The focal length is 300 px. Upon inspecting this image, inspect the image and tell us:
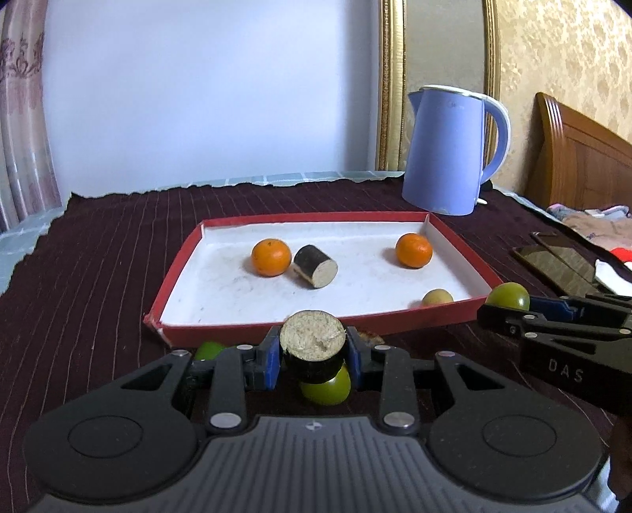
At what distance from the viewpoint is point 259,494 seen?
1.54 inches

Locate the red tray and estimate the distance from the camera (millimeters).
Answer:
[221,329], 206 millimeters

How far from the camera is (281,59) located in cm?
73.5

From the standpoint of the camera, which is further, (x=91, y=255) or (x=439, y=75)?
(x=439, y=75)

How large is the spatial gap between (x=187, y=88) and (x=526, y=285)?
3.228 feet

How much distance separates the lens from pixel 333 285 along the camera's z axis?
30.8 centimetres

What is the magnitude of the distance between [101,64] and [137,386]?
113.3cm

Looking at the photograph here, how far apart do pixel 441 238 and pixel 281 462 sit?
0.374 metres

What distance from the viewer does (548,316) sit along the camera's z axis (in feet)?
0.517

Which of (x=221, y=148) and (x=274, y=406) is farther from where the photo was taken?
(x=221, y=148)

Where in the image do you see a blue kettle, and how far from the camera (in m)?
(454, 152), 0.451 m

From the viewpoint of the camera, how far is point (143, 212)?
0.491m

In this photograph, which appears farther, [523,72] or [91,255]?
[523,72]

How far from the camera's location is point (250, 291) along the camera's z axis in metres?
0.298

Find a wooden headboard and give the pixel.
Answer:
(580,158)

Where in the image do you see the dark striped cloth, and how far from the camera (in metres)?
[99,257], 0.350 metres

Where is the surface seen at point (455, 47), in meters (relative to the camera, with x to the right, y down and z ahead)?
(0.428, -0.653, 0.639)

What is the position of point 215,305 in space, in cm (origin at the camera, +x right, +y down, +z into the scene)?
(-9.6, 4.1, 27.6)

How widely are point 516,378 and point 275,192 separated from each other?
0.504 meters

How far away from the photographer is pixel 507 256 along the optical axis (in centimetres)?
36.4

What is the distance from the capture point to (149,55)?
2.177ft

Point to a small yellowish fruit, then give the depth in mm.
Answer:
(437,298), 251 mm
